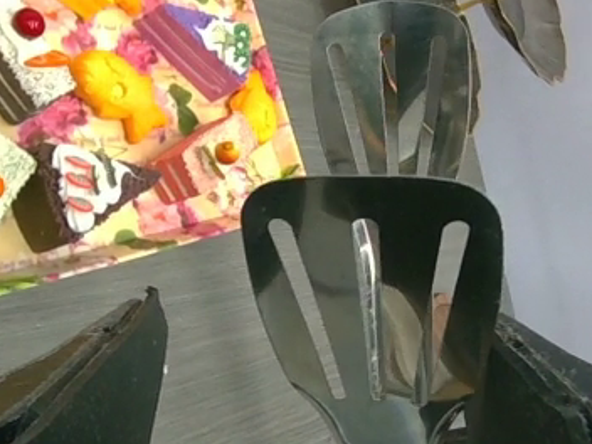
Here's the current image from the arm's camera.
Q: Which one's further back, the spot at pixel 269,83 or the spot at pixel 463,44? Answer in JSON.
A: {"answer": "spot at pixel 269,83"}
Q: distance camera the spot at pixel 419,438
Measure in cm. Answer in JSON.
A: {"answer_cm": 15.7}
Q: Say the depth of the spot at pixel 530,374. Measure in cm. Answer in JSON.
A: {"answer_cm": 9.8}
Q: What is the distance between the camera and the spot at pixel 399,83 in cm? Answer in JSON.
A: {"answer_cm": 17.2}
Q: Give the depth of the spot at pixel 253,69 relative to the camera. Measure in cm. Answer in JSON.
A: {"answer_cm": 47.8}
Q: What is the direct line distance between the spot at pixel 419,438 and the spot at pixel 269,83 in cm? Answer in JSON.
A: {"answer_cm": 36.3}
